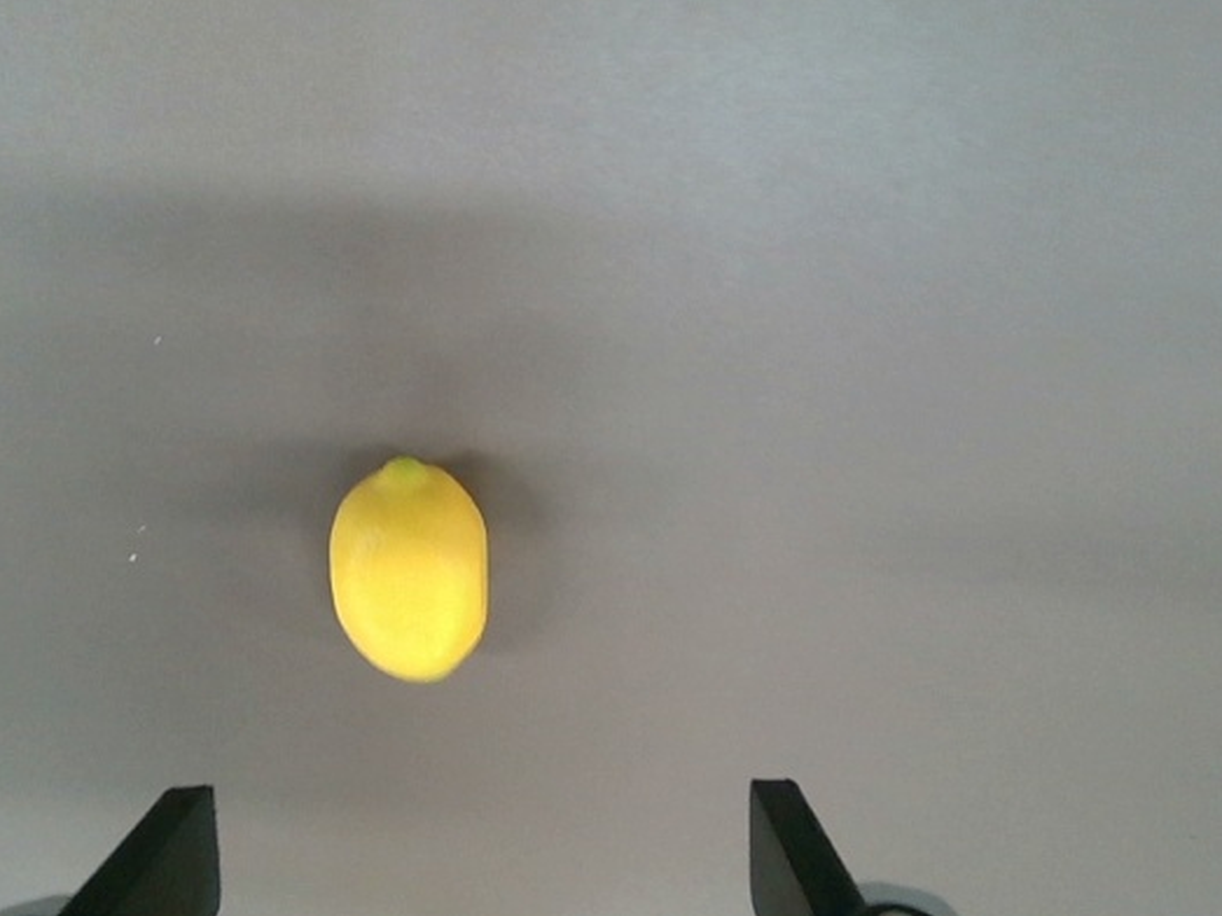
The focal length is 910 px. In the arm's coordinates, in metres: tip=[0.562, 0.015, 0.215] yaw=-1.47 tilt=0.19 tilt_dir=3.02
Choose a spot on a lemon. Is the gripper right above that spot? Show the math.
Lemon: pixel (410, 529)
Going straight down, the gripper lands at: (532, 455)
Offset right in the image ≈ -0.043 m
Offset up in the image ≈ -0.013 m
Image right, in the arm's axes = (cos(yaw), sin(yaw)) = (cos(-1.47), sin(-1.47)) = (0.101, -0.995)
Image up, in the arm's axes = (-sin(yaw), cos(yaw)) = (0.995, 0.101)
Move = offset right × image right + offset up × image up = -0.043 × (0.101, -0.995) + (-0.013) × (0.995, 0.101) = (-0.017, 0.041) m
Goal = tip + move = (0.562, 0.015) + (-0.017, 0.041) = (0.545, 0.056) m
Length of the move = √((-0.017)² + 0.041²) = 0.044 m
Lined up (within 0.02 m)? 0.044 ≥ 0.02, so no
